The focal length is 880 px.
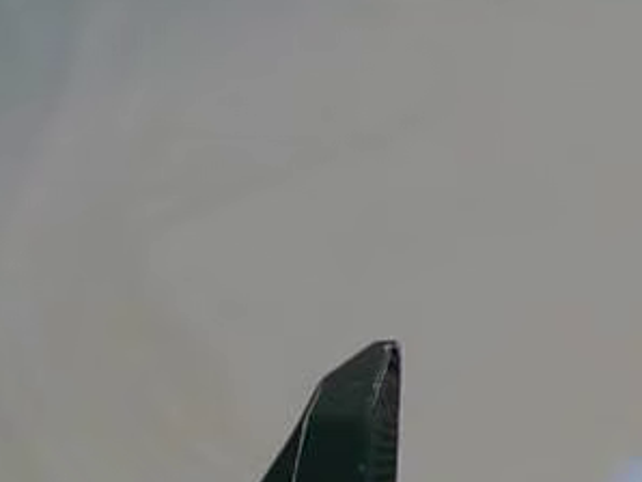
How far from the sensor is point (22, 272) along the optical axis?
61.4 cm

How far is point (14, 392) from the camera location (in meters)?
0.536

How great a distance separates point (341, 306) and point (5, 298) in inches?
8.97

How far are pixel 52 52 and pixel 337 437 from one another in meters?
0.836

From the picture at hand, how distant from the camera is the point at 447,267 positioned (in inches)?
20.53

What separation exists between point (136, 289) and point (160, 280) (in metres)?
0.016

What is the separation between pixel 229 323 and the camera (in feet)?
1.748

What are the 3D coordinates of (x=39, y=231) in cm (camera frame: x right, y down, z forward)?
(-19.2, -0.6, 64.1)

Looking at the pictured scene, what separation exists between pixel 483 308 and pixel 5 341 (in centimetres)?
29.6

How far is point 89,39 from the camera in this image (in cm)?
85.7

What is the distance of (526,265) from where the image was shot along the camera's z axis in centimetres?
50.7

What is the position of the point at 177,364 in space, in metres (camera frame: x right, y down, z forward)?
(-0.081, 0.072, 0.519)

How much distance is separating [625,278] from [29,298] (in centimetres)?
37.7

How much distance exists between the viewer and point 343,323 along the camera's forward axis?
0.510 meters

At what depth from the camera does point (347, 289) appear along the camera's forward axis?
0.529 m

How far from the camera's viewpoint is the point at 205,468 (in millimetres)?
464

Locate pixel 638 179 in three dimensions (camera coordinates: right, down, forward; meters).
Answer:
(0.204, -0.039, 0.536)
